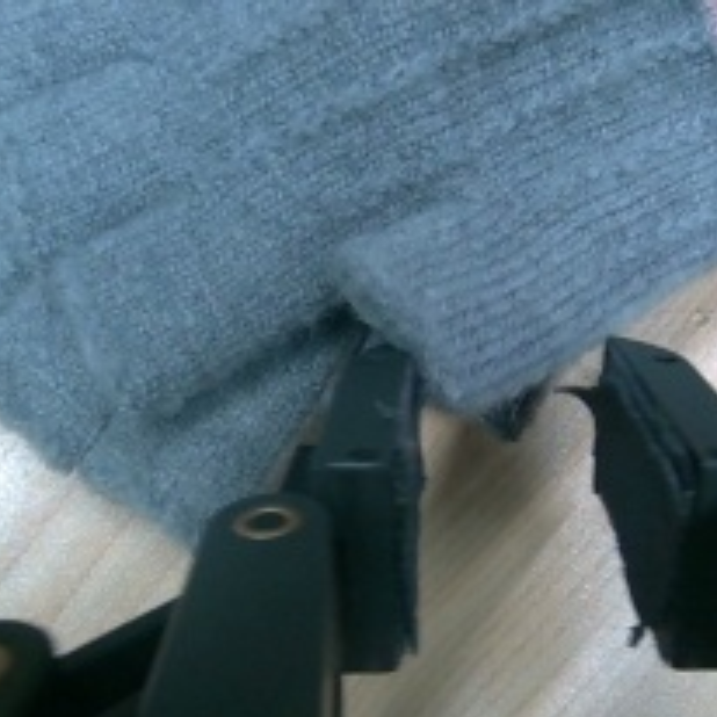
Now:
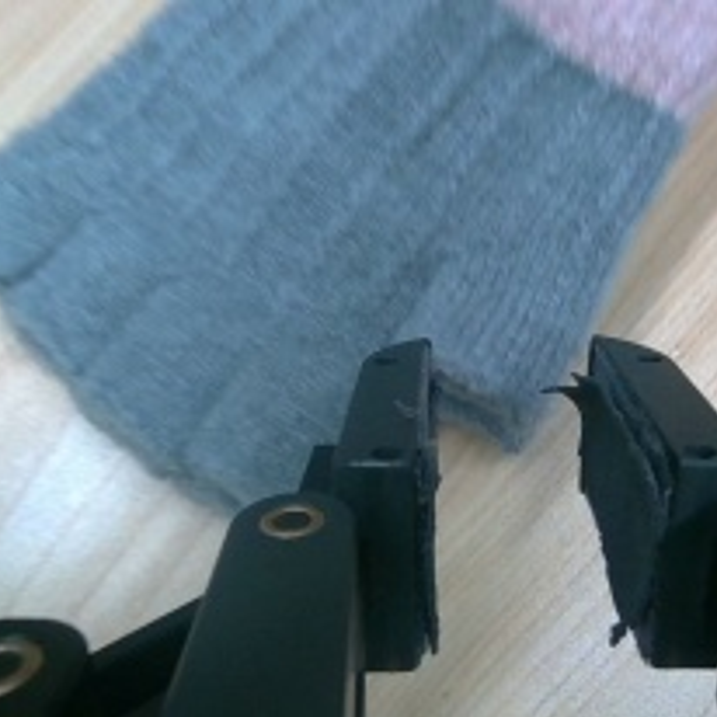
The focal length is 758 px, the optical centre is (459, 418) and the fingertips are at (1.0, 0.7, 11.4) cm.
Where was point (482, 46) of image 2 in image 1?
out of view
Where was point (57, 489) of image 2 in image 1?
out of view
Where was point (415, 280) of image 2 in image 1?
[408, 204]
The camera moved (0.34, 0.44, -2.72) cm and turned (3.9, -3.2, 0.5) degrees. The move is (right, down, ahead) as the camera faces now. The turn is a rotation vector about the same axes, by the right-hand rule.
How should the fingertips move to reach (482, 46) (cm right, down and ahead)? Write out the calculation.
Same point in image 1: out of view, so can't triangulate
Depth by eye ~ 13.9 cm
Right of the camera = (x - centre x) * depth / focal length = (482 - 459) * 13.9 / 758 = 0.4 cm
Down from the camera = (y - centre y) * depth / focal length = (46 - 418) * 13.9 / 758 = -6.8 cm
From the fingertips = (right, down, depth) - fingertips = (0.4, -6.8, 13.9) - (1.0, 0.7, 11.4) = (-0.6, -7.5, 2.5) cm
Would closing now pinch that exact spot? no
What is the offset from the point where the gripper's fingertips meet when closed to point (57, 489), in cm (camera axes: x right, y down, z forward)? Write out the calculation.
Same point in image 1: out of view, so can't triangulate
Depth by eye ~ 14.3 cm
Right of the camera = (x - centre x) * depth / focal length = (57 - 459) * 14.3 / 758 = -7.6 cm
Down from the camera = (y - centre y) * depth / focal length = (489 - 418) * 14.3 / 758 = 1.3 cm
From the fingertips = (right, down, depth) - fingertips = (-7.6, 1.3, 14.3) - (1.0, 0.7, 11.4) = (-8.6, 0.6, 2.9) cm
Would closing now pinch that exact spot? no
